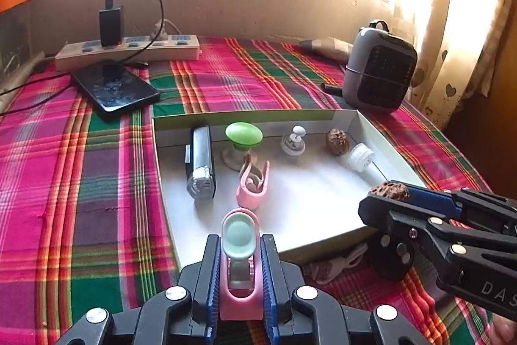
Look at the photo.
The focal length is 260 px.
the tray or the flashlight farther away ... tray
depth to the pink clip (centimeters) ... 10.6
object width the flashlight (centimeters) ... 2.3
